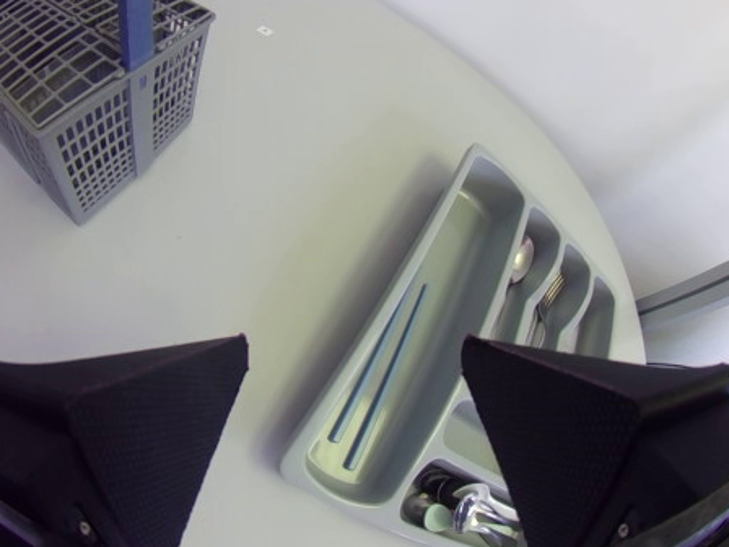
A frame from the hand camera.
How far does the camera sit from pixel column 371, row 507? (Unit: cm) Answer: 21.8 centimetres
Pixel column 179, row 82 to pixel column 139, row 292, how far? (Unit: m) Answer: 0.156 metres
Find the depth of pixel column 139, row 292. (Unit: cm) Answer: 23.0 centimetres
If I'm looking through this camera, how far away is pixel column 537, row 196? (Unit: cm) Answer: 49.3 centimetres
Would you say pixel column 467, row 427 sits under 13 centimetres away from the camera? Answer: nope
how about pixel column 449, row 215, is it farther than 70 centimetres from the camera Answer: nope
